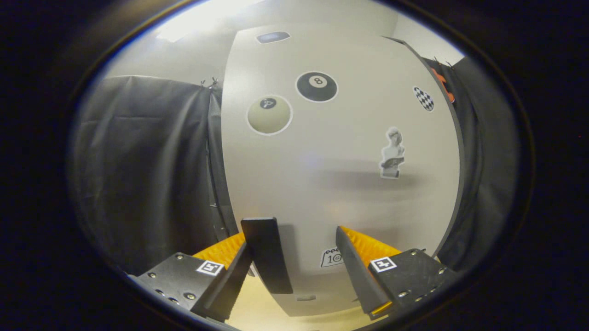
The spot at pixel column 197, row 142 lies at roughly 548 mm from the camera.
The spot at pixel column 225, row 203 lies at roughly 582 mm from the camera.
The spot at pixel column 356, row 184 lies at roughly 144 mm from the camera.
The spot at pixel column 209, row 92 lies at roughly 576 mm from the camera.
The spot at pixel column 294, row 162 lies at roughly 138 mm from the camera.
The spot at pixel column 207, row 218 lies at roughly 568 mm from the camera.
